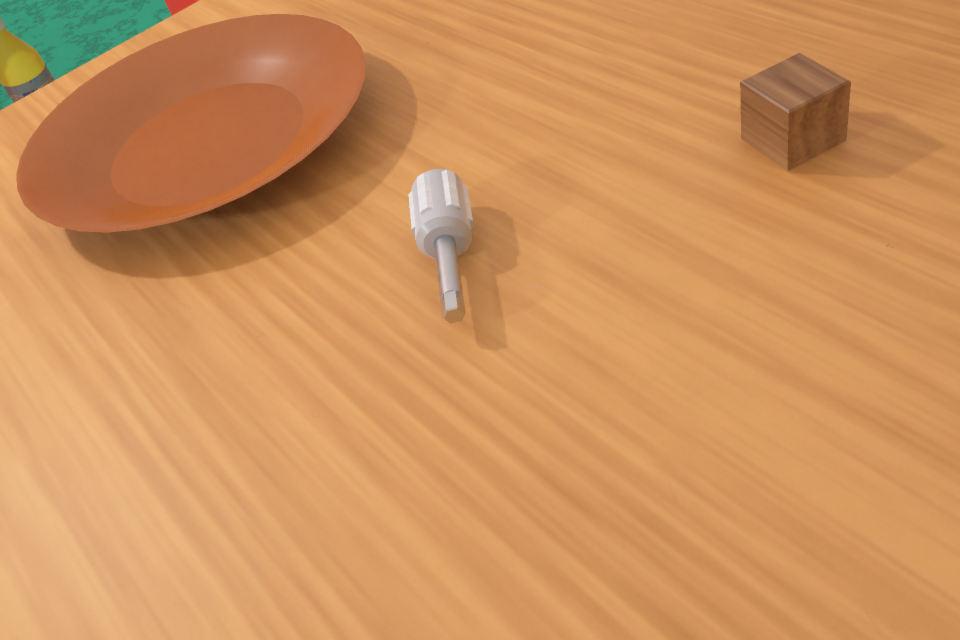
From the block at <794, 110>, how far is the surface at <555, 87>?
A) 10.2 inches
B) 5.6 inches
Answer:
B)
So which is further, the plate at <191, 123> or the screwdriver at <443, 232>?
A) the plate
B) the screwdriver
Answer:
A)
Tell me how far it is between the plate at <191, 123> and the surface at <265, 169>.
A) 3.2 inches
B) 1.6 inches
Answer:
A)
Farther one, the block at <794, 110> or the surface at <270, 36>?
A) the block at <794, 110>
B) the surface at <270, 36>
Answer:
B)
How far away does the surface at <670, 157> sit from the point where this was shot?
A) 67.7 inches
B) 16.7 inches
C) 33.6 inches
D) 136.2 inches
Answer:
B)
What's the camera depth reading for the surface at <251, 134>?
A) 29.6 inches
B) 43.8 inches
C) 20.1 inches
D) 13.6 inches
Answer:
C)
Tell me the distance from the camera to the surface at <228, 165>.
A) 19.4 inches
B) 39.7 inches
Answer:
A)
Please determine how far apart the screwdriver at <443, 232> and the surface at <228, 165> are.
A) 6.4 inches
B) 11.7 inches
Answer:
A)
